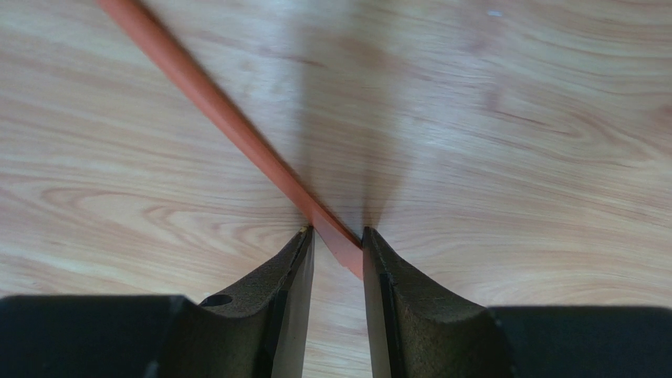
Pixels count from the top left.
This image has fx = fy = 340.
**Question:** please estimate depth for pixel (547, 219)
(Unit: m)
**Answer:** approximately 0.143 m

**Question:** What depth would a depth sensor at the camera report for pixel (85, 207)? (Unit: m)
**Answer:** approximately 0.149 m

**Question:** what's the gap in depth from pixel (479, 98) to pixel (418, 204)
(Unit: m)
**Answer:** approximately 0.026 m

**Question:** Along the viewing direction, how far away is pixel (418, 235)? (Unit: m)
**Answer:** approximately 0.151 m

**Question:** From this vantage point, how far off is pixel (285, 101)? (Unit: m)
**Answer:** approximately 0.118 m

